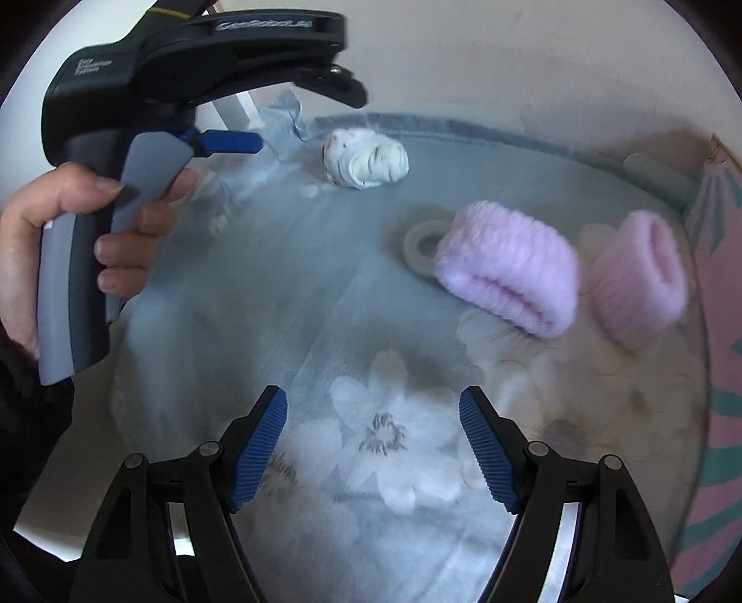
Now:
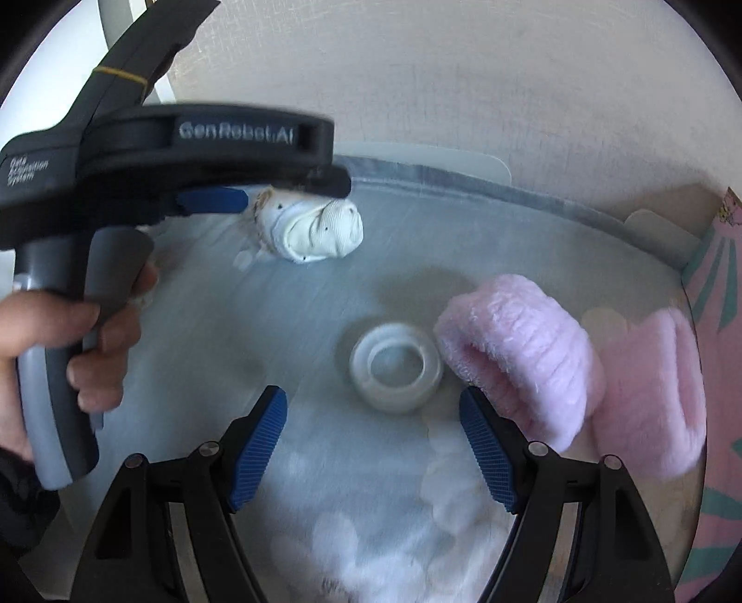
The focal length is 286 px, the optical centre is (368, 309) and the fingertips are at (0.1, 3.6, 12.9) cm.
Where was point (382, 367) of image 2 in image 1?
[425, 246]
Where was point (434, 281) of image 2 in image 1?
[461, 202]
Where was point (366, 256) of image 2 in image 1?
[413, 185]
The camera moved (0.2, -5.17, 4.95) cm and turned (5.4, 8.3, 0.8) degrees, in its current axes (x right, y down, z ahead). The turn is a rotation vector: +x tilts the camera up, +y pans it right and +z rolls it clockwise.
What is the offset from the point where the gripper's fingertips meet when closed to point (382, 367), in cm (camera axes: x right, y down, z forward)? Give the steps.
Match in image 1: (425, 246)
Lens distortion: small
With the camera's turn undone = (425, 246) rotated by (-5.4, -8.3, -0.8) degrees = (382, 274)
Shift in y = 274 − 367 = -93 px
Pixels from centre = 274 − 309 = -35 px
Depth = (focal length × move down − pixels from centre × move ahead) ÷ shift = (286 × (-5.17) − (-35) × 4.95) ÷ (-93) = (-1478.62 − (-173.25)) ÷ (-93) = -1305.37 ÷ (-93) = 14.0 cm
Right of the camera = (x − centre x) × depth ÷ focal length = (382 − 368) × 14.0 ÷ 286 = 0.7 cm
Down from the camera = (y − centre y) × depth ÷ focal length = (367 − 309) × 14.0 ÷ 286 = 2.8 cm
From the fingertips = (right, down, depth) − fingertips = (0.7, 2.8, 14.0) − (0.1, 3.6, 12.9) = (0.6, -0.8, 1.1) cm
Would the fingertips close on that exact spot? maybe
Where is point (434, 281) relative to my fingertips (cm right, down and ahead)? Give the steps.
Match in image 1: (461, 202)
Lens distortion: too large to triangulate
Depth ≈ 17.6 cm
Right of the camera = (x − centre x) × depth ÷ focal length = (434 − 368) × 17.6 ÷ 286 = 4.1 cm
Down from the camera = (y − centre y) × depth ÷ focal length = (281 − 309) × 17.6 ÷ 286 = -1.7 cm
From the fingertips = (right, down, depth) − fingertips = (4.1, -1.7, 17.6) − (0.1, 3.6, 12.9) = (4.0, -5.3, 4.7) cm
Would the fingertips close on that exact spot? no
